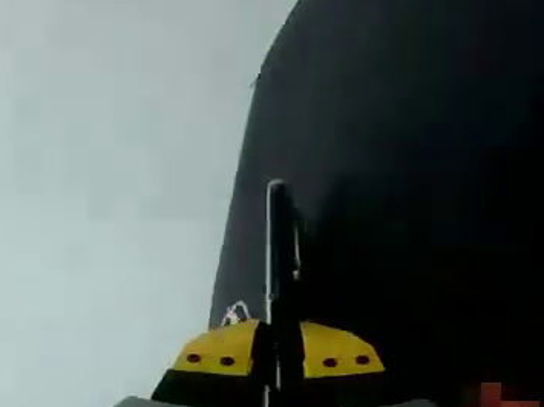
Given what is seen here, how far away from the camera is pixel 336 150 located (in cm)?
19.9

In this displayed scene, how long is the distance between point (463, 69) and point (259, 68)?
19.39 inches

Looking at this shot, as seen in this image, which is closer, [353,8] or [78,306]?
[353,8]

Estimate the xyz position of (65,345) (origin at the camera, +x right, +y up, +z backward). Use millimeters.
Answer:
(-357, -255, -440)

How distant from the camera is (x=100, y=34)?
455mm

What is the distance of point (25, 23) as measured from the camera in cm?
40.6

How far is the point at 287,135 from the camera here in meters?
0.310

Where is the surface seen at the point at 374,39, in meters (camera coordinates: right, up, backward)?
(0.063, 0.100, -0.172)

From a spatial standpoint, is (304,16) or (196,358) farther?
(304,16)

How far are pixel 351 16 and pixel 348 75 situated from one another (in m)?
0.059

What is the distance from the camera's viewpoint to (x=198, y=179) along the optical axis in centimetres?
51.5

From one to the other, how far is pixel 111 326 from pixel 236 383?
1.637ft

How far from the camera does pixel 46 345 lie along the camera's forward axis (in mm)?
428

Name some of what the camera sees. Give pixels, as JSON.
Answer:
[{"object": "phone", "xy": [279, 263]}]

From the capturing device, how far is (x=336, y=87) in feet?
0.713

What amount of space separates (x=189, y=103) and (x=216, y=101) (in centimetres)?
4.7

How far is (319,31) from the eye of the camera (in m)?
0.281

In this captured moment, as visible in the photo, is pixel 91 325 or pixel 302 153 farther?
pixel 91 325
